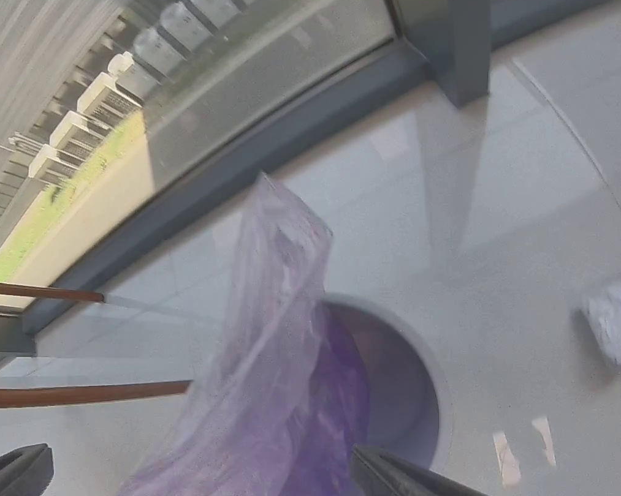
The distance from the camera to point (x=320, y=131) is 59 cm.
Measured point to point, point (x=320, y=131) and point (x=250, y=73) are 16 cm apart.
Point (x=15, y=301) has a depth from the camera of 79 cm.
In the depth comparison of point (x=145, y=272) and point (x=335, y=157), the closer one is point (x=335, y=157).
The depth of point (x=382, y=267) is 52 cm.
